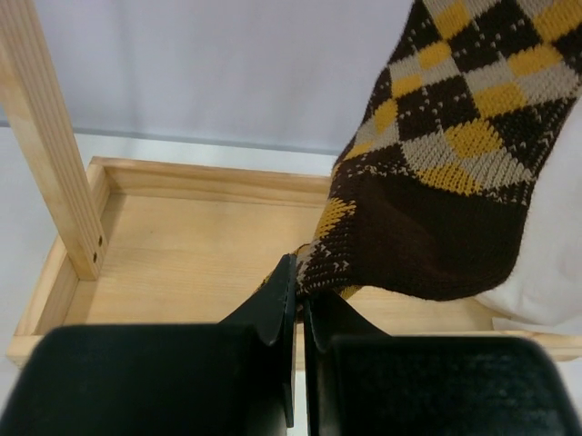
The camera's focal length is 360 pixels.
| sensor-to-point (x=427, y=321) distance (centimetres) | 41.1 |
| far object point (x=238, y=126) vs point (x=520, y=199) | point (x=238, y=126) |
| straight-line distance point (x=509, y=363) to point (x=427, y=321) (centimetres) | 41.6 |
